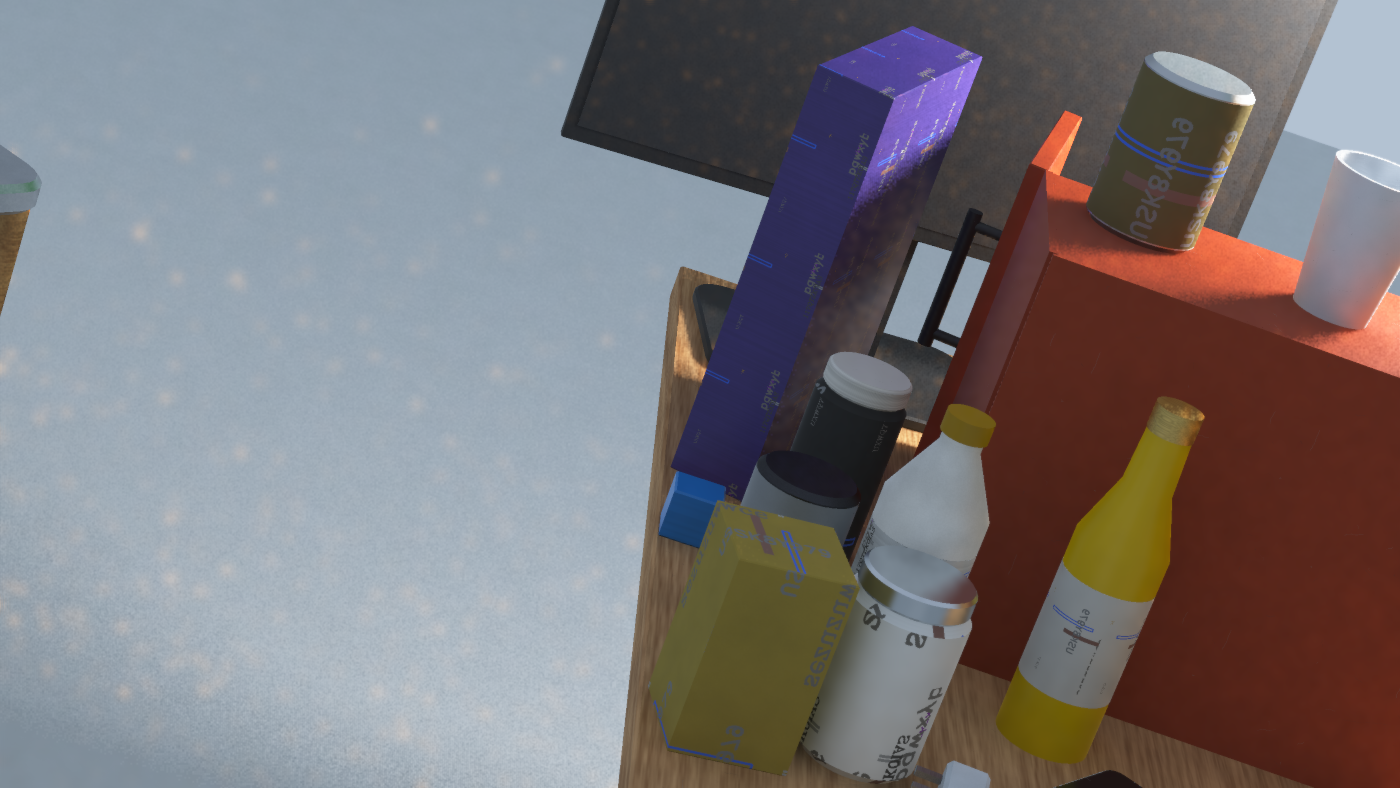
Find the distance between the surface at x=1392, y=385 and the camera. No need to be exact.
About 2.0 meters.
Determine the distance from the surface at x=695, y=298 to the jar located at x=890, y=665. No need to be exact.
About 0.7 meters.
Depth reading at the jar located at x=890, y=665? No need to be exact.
About 1.9 meters.
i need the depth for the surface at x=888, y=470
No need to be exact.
About 2.4 meters.
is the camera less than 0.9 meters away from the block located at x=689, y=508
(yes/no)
No.
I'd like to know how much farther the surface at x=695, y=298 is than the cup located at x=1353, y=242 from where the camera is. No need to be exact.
About 0.5 meters.
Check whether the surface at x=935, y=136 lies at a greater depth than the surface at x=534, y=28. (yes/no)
No.
